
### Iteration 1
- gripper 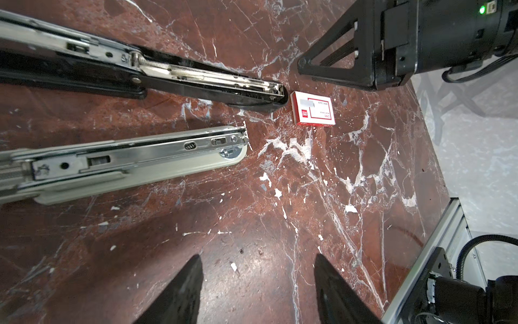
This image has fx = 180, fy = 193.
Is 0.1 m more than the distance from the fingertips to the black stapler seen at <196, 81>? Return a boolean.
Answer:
false
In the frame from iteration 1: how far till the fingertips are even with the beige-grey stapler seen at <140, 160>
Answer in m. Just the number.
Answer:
0.052

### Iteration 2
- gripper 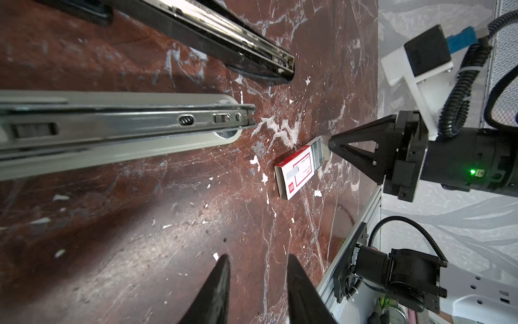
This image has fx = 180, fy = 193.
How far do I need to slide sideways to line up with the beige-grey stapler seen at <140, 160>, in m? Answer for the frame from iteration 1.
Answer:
0.079 left
